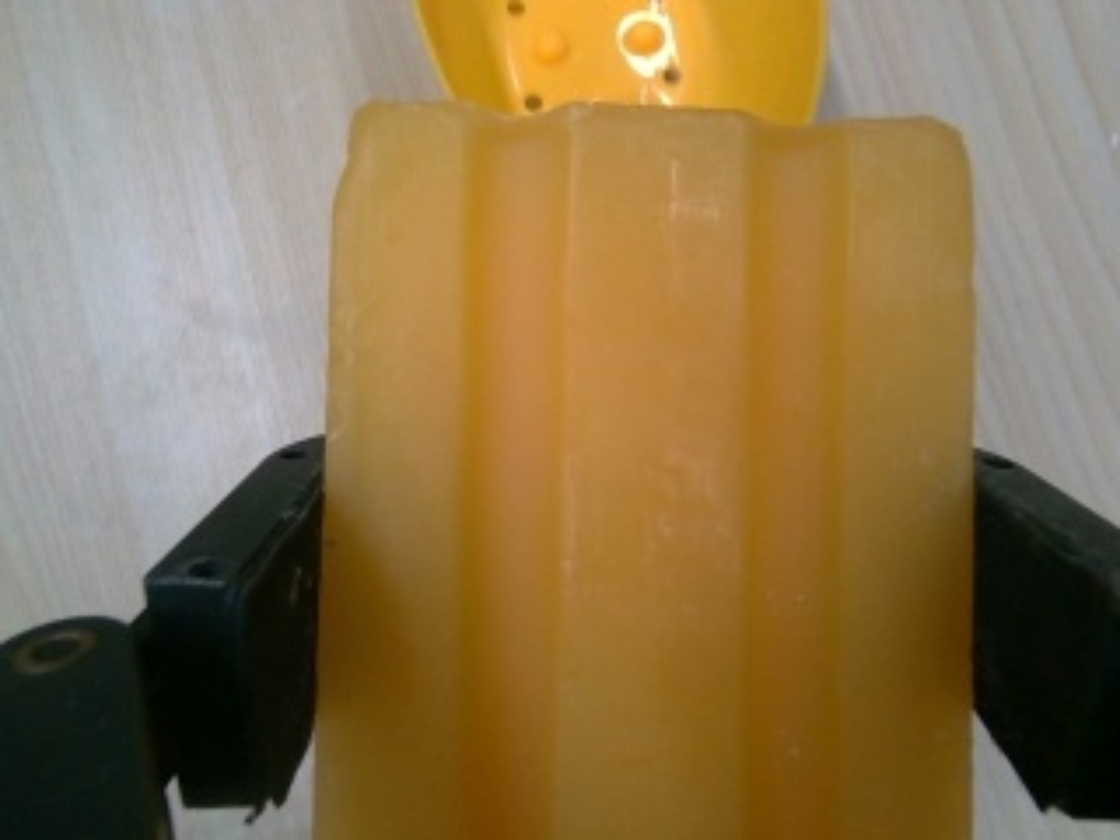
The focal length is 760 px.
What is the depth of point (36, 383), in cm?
18.0
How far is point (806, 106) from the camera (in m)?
0.187
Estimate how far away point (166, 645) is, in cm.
6.5
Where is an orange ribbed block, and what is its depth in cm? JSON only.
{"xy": [652, 512], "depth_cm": 7.7}
